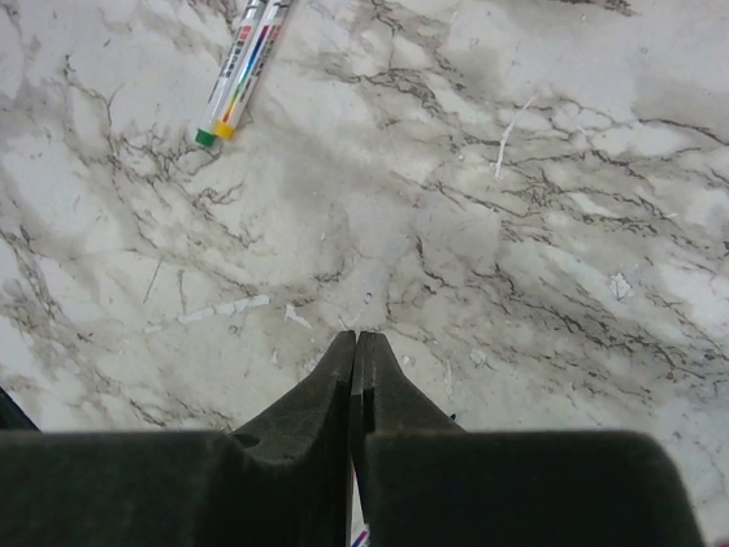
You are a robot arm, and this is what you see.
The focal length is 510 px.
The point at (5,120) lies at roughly 36.7 centimetres from the camera.
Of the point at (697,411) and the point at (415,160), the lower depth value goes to the point at (697,411).
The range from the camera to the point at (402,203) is 25.0 centimetres.
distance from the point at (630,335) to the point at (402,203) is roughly 11.8 centimetres
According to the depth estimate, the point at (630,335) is 20.9 centimetres from the camera.
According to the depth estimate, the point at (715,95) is 19.9 centimetres from the camera.
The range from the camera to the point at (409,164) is 24.9 centimetres.
